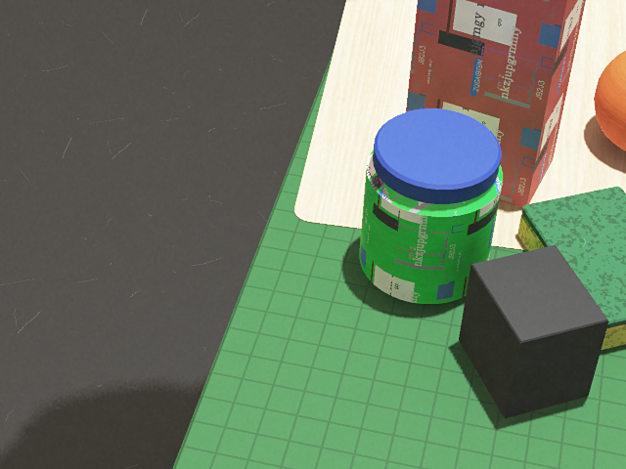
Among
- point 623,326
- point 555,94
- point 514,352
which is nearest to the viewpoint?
point 514,352

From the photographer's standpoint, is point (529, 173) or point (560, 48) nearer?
point (560, 48)

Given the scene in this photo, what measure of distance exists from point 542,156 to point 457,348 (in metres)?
0.162

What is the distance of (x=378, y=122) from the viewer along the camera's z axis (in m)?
0.960

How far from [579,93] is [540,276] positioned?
0.924 feet

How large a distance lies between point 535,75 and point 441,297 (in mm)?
151

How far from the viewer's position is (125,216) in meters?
1.999

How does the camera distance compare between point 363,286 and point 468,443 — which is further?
point 363,286

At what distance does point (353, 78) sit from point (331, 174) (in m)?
0.114

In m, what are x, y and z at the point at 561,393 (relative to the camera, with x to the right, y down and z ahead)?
(0.144, 0.092, 0.765)

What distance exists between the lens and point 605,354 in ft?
2.633

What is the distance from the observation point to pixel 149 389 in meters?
1.752

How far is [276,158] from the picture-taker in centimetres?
211.2

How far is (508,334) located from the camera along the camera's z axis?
0.731m

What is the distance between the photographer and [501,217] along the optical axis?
0.889 meters

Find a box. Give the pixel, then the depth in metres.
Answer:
(531,330), 0.724 metres

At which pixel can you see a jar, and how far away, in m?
[429,204], 0.769 m

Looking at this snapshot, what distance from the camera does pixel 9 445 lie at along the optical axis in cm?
167.7

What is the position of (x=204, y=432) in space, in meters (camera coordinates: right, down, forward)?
(-0.061, 0.112, 0.748)
